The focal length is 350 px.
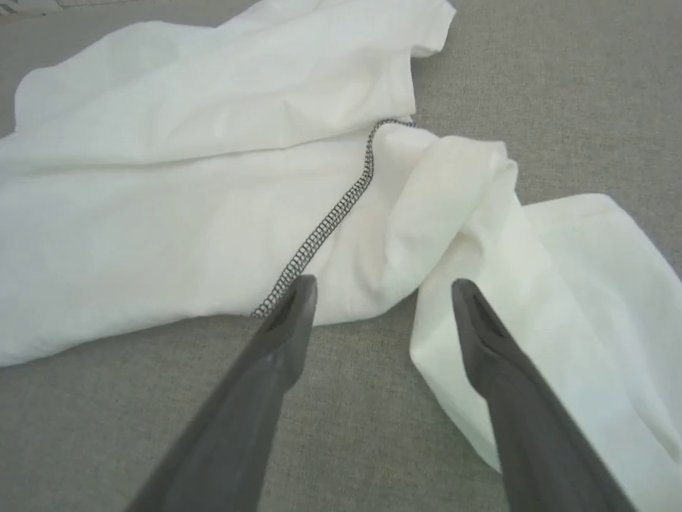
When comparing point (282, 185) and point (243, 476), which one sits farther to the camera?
point (282, 185)

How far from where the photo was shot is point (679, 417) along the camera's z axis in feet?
0.38

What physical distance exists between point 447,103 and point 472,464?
18.3cm

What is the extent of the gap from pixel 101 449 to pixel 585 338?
0.21 metres

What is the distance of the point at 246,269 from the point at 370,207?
6.7 centimetres

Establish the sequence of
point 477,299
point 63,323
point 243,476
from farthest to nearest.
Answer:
point 63,323
point 477,299
point 243,476

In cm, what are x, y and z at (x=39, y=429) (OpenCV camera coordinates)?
(-14.5, 8.3, 17.4)

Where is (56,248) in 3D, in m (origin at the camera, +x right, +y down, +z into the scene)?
(-0.158, -0.004, 0.203)

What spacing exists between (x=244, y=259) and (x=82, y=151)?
12.6 centimetres

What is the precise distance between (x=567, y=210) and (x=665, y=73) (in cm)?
12.8

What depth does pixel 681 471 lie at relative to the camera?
0.340ft

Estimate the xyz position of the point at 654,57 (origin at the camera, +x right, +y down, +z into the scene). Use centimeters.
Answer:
(19.2, -12.2, 19.1)

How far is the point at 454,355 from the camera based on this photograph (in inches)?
5.14

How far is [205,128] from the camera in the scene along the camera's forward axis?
20.1 cm

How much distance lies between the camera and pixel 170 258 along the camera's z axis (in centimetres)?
18.5

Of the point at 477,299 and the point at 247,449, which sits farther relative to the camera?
the point at 477,299

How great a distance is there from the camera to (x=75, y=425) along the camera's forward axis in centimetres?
17.1

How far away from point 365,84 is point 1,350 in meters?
0.24

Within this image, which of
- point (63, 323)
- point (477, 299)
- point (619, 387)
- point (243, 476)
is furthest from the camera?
point (63, 323)

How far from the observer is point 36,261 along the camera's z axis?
203 mm

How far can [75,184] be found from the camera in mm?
216

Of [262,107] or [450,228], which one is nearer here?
[450,228]

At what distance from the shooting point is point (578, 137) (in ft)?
0.57
